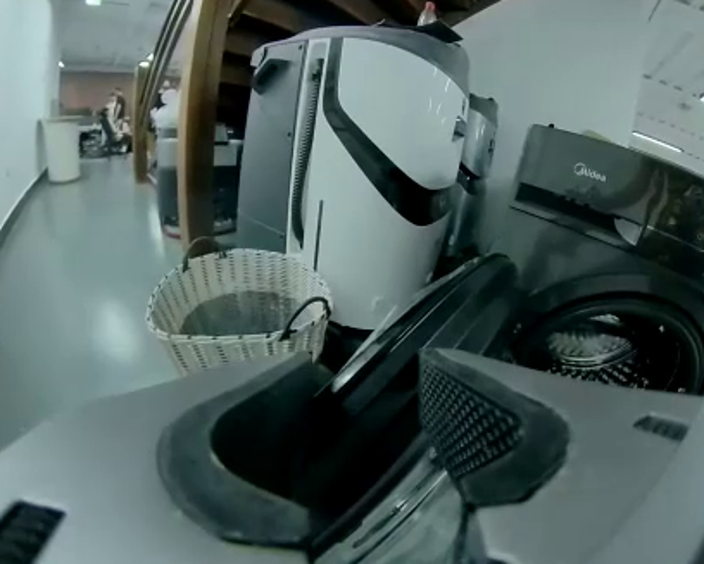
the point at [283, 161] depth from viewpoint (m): 0.662
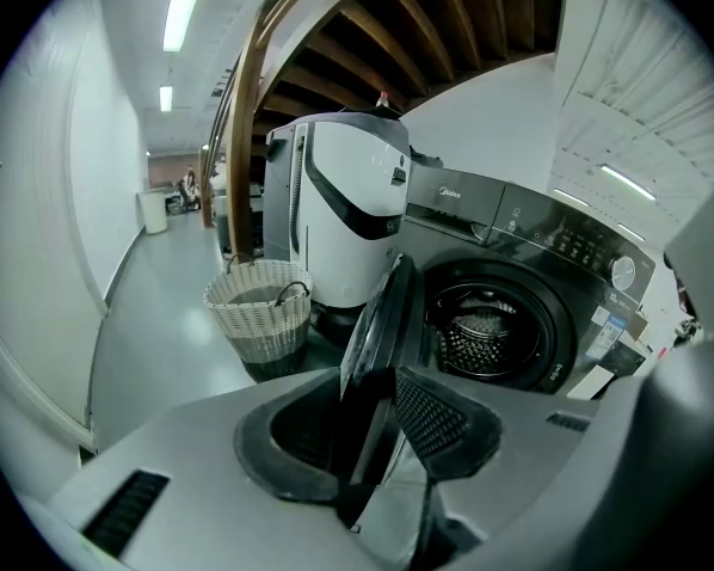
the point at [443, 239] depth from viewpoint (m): 0.365
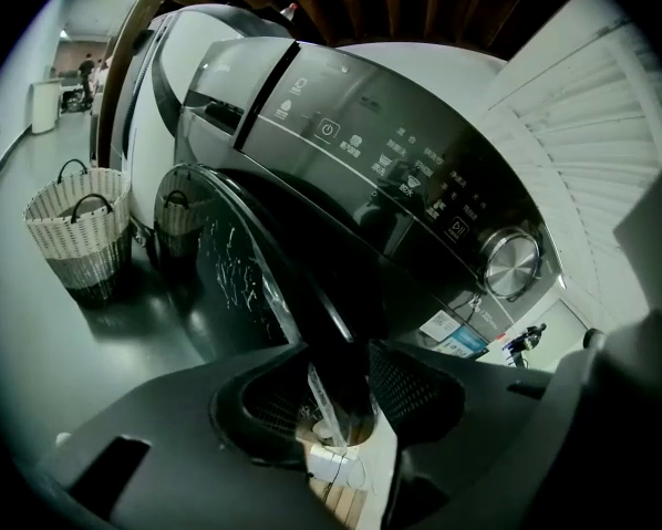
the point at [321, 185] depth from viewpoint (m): 0.139
